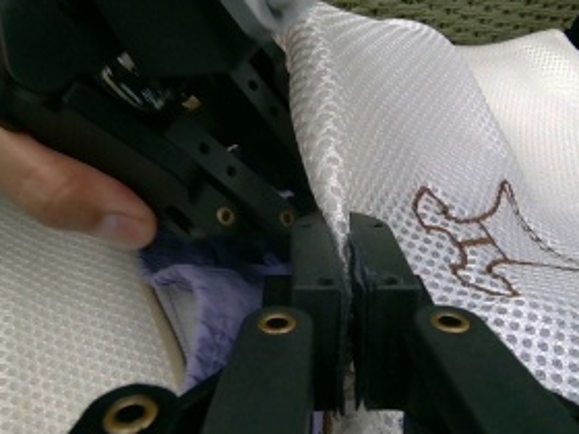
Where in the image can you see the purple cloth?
(214,282)

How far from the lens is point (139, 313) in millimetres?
180

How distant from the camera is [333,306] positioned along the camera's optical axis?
7.8 centimetres

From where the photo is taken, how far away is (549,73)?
0.344m

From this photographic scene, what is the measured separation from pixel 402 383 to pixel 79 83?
9.5 cm

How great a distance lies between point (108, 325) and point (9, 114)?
95mm

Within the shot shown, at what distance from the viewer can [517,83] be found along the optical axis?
0.337 metres

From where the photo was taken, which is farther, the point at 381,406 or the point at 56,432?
the point at 56,432

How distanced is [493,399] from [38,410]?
15.4cm

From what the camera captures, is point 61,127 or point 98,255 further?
point 98,255

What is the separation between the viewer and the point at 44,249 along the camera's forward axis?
0.612 feet

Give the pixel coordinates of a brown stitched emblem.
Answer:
(482, 240)

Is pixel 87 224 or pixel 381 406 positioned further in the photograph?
pixel 87 224

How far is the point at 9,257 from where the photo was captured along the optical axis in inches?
7.14

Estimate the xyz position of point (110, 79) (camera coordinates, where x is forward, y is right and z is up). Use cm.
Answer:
(10.9, -4.3, 3.3)

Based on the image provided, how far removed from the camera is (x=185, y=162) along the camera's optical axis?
0.121 metres

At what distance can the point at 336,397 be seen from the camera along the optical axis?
0.263 ft

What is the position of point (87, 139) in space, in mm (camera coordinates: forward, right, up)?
(110, -49, 19)

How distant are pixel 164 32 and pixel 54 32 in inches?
1.00
